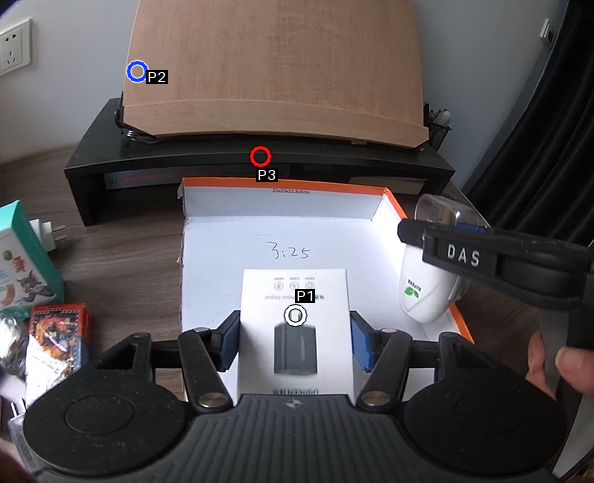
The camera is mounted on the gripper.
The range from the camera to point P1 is 13.2 cm.
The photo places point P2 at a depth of 20.4 cm.
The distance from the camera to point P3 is 25.5 cm.
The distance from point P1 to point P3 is 17.8 cm.
